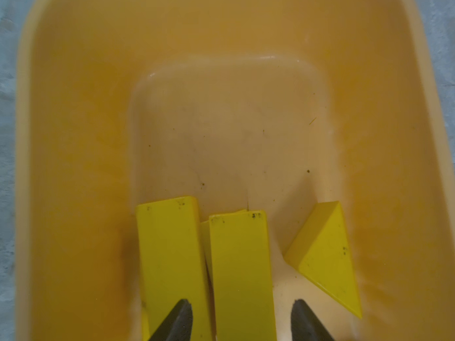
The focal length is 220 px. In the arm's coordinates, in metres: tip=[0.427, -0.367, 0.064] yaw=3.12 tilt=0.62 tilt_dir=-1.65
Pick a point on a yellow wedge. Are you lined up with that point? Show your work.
Yellow wedge: pixel (324, 262)
Spot straight below the gripper: (242, 303)
Gap right in the picture ~ 0.043 m
Gap up in the picture ~ 0.014 m
Picture right, in the arm's axes = (cos(yaw), sin(yaw)) = (cos(3.12), sin(3.12)) = (-1.000, 0.022)
Picture up, in the arm's axes = (-sin(yaw), cos(yaw)) = (-0.022, -1.000)
Move = gap right * picture right + gap up * picture up = 0.043 * (-1.000, 0.022) + 0.014 * (-0.022, -1.000) = (-0.043, -0.013) m
Target = tip + move = (0.427, -0.367) + (-0.043, -0.013) = (0.384, -0.380) m
Distance to move = sqrt((-0.043)**2 + (-0.013)**2) = 0.045 m
Lined up (within 0.02 m)? 0.045 >= 0.02, so no
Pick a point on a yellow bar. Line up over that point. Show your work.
Yellow bar: pixel (240, 265)
Spot straight below the gripper: (242, 303)
Gap right in the picture ~ -0.001 m
Gap up in the picture ~ 0.015 m
Picture right, in the arm's axes = (cos(yaw), sin(yaw)) = (cos(3.12), sin(3.12)) = (-1.000, 0.022)
Picture up, in the arm's axes = (-sin(yaw), cos(yaw)) = (-0.022, -1.000)
Move = gap right * picture right + gap up * picture up = -0.001 * (-1.000, 0.022) + 0.015 * (-0.022, -1.000) = (0.001, -0.015) m
Target = tip + move = (0.427, -0.367) + (0.001, -0.015) = (0.428, -0.382) m
Distance to move = sqrt(0.001**2 + (-0.015)**2) = 0.015 m
Lined up already (within 0.02 m)? 0.015 < 0.02, so yes
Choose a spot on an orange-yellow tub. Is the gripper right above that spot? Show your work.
Orange-yellow tub: pixel (38, 147)
Spot straight below the gripper: (242, 303)
Gap right in the picture ~ -0.080 m
Gap up in the picture ~ 0.061 m
Picture right, in the arm's axes = (cos(yaw), sin(yaw)) = (cos(3.12), sin(3.12)) = (-1.000, 0.022)
Picture up, in the arm's axes = (-sin(yaw), cos(yaw)) = (-0.022, -1.000)
Move = gap right * picture right + gap up * picture up = -0.080 * (-1.000, 0.022) + 0.061 * (-0.022, -1.000) = (0.079, -0.063) m
Target = tip + move = (0.427, -0.367) + (0.079, -0.063) = (0.506, -0.430) m
Distance to move = sqrt(0.079**2 + (-0.063)**2) = 0.101 m
Lined up (within 0.02 m)? 0.101 >= 0.02, so no
